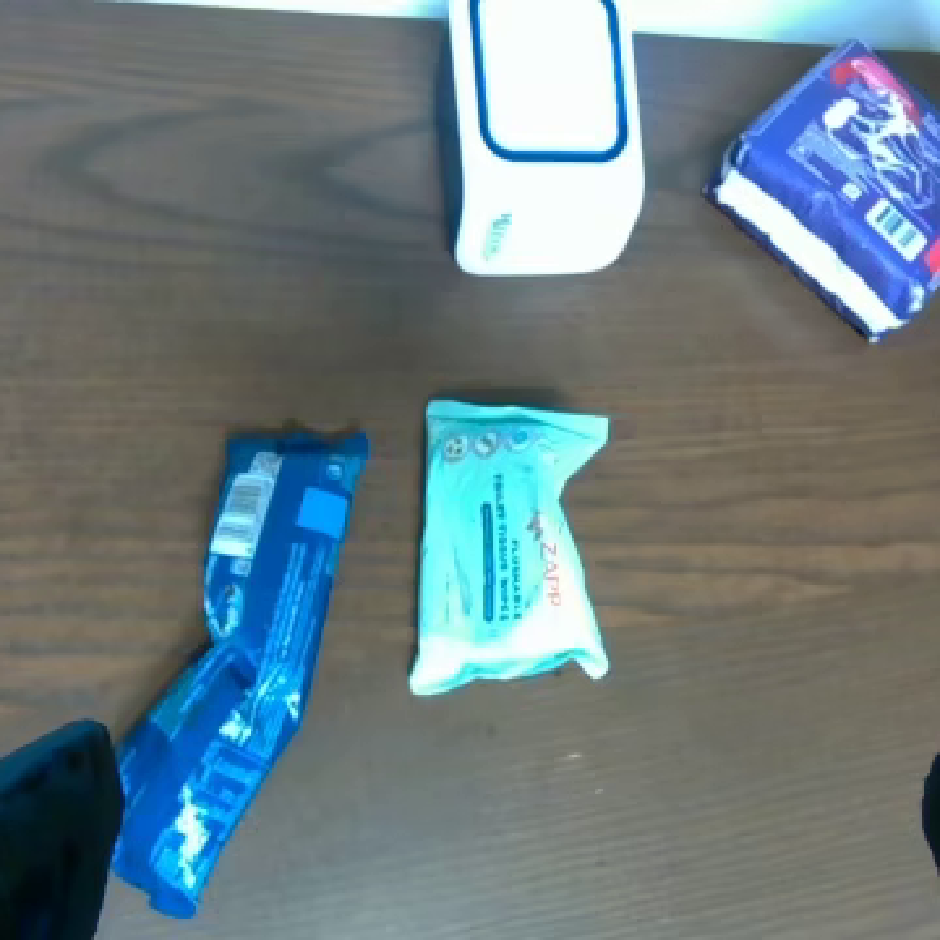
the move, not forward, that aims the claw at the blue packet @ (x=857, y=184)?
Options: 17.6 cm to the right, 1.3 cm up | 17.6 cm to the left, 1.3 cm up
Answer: 17.6 cm to the right, 1.3 cm up
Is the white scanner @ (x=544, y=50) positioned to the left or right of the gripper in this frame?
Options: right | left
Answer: right
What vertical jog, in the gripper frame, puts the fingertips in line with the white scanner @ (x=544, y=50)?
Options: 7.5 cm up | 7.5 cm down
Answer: 7.5 cm up
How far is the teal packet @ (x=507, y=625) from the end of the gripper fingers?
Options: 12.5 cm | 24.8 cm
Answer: 24.8 cm
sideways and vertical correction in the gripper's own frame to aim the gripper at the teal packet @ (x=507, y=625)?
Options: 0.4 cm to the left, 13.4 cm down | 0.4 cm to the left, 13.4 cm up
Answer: 0.4 cm to the left, 13.4 cm down
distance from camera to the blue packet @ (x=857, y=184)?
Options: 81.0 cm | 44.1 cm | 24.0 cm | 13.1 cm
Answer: 44.1 cm
